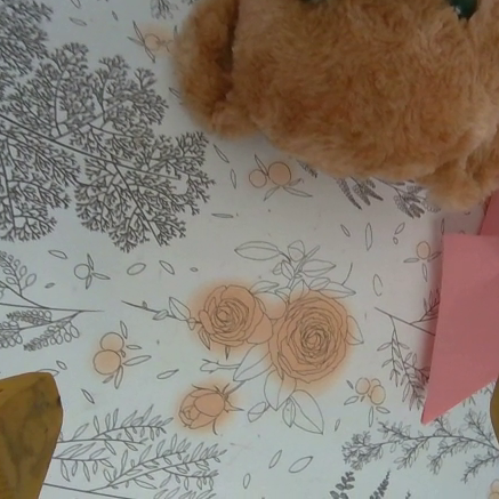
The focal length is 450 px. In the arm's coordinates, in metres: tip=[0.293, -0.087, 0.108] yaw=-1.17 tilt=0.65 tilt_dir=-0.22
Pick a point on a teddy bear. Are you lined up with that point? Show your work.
Teddy bear: pixel (362, 54)
Where the gripper would land if lowered straight down: (177, 328)
Offset right in the picture ≈ 0.043 m
Offset up in the picture ≈ 0.091 m
Picture right, in the arm's axes = (cos(yaw), sin(yaw)) = (cos(-1.17), sin(-1.17)) = (0.390, -0.921)
Picture up, in the arm's axes = (-sin(yaw), cos(yaw)) = (0.921, 0.390)
Move = offset right · picture right + offset up · picture up = 0.043 · (0.390, -0.921) + 0.091 · (0.921, 0.390) = (0.101, -0.004) m
Target = tip + move = (0.293, -0.087) + (0.101, -0.004) = (0.394, -0.091) m
Length of the move = √(0.101² + (-0.004)²) = 0.101 m
Lined up (within 0.02 m)? 0.101 ≥ 0.02, so no
